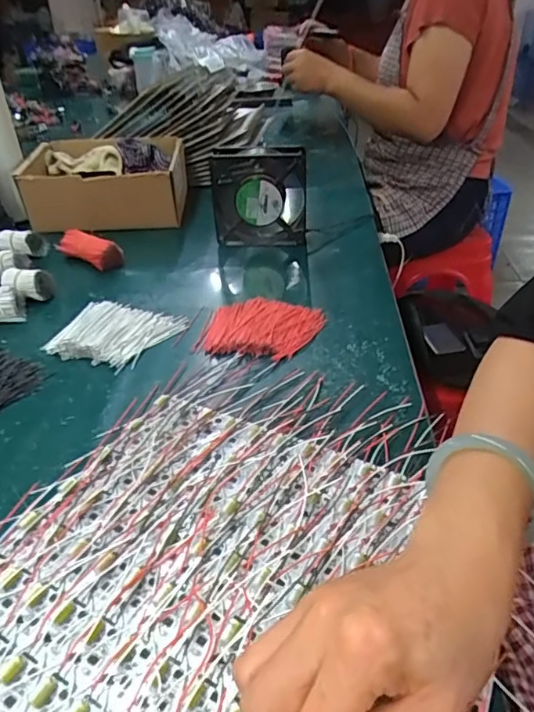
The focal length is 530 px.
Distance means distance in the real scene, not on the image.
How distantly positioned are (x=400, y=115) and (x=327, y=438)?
923 mm

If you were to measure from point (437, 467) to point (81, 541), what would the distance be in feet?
0.739

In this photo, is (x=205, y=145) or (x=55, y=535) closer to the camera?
(x=55, y=535)

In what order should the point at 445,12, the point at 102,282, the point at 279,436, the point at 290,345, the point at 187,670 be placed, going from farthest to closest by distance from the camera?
the point at 445,12 → the point at 102,282 → the point at 290,345 → the point at 279,436 → the point at 187,670

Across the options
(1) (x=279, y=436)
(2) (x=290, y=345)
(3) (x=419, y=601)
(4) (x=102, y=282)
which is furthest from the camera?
(4) (x=102, y=282)

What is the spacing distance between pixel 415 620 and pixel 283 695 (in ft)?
0.202

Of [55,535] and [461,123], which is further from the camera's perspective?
[461,123]

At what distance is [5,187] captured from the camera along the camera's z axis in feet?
2.354

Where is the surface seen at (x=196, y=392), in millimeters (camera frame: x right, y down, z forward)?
(-61, 31, 455)

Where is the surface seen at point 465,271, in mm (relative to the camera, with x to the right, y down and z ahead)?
(508, -215, 1364)

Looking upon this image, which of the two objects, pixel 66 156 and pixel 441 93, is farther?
pixel 441 93

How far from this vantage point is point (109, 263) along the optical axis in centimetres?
66.6

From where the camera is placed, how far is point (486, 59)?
1077 millimetres

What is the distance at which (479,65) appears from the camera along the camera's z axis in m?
1.078

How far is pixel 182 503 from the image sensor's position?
35.8cm

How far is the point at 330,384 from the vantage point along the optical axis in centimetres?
46.8

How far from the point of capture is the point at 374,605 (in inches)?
8.53

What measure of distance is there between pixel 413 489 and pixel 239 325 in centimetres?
24.9

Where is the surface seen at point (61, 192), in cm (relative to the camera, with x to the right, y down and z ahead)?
(-27.3, -21.8, 70.9)

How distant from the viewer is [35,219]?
75.4cm

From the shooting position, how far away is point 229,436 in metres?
0.412

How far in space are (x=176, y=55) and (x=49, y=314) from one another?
143.5 centimetres

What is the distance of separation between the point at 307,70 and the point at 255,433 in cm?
93.2
